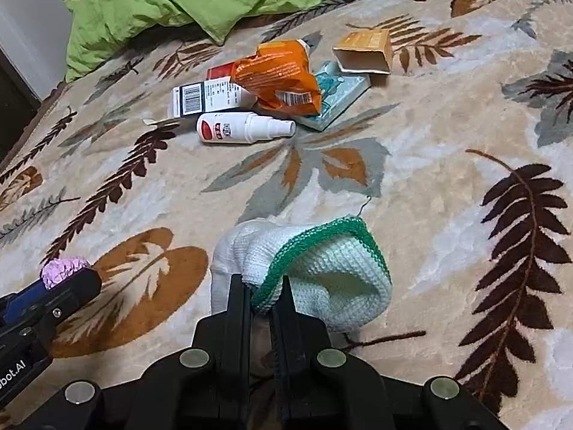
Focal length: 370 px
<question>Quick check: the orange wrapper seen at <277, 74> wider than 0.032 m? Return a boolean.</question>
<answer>True</answer>
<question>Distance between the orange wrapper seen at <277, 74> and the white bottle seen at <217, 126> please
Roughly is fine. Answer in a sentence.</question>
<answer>Measured in 3D, the distance from the orange wrapper seen at <277, 74> to the white bottle seen at <217, 126> is 0.08 m.</answer>
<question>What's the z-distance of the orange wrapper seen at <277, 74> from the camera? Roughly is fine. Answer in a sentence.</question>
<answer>The z-distance from the camera to the orange wrapper seen at <277, 74> is 0.30 m.</answer>
